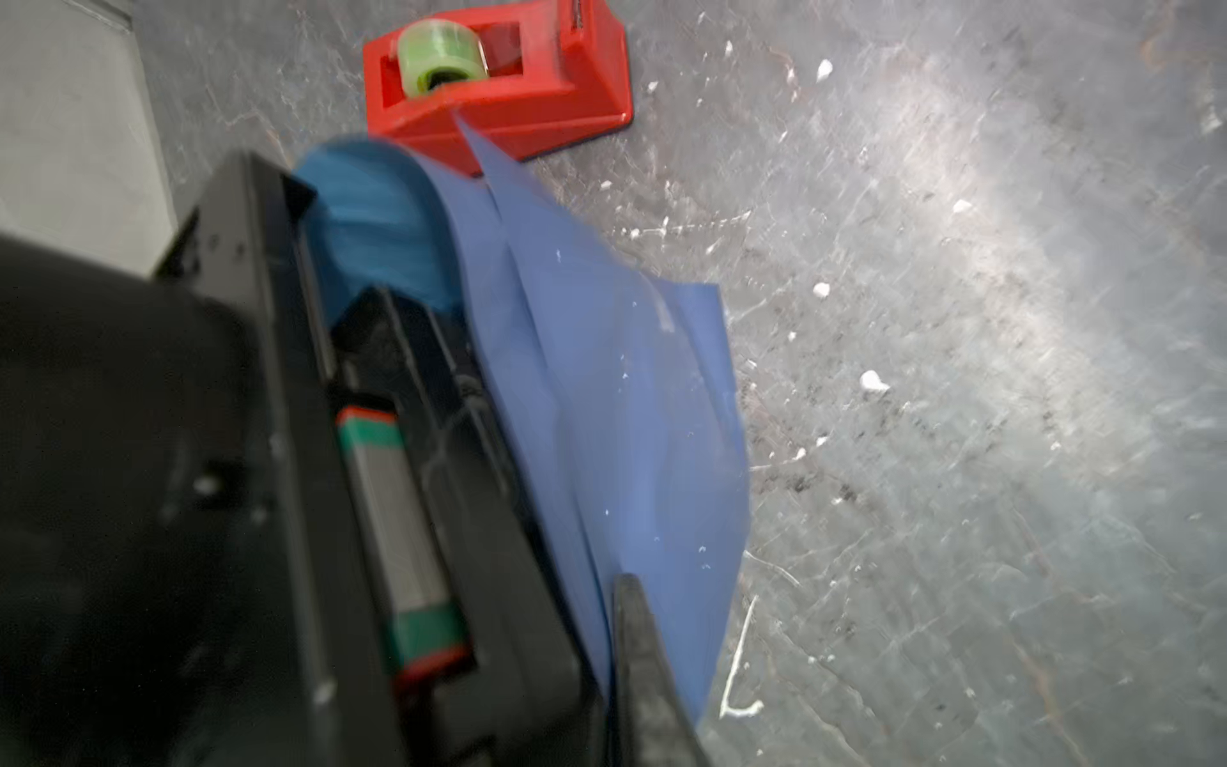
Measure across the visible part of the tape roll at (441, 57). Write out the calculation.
Physical span ~ 4.6 cm
Opposite edges: (398, 63), (480, 43)
Apparent span = sqrt((480 - 398)**2 + (63 - 43)**2) = 84 px
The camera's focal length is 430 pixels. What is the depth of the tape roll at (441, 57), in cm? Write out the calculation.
Depth = focal length * physical span / apparent span = 430 * 4.6 / 84 = 23.5 cm
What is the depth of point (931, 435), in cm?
21.6
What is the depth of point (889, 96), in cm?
22.5
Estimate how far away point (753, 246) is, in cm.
24.6
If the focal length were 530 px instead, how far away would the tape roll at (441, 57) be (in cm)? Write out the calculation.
Depth = focal length * physical span / apparent span = 530 * 4.6 / 84 = 29.0 cm
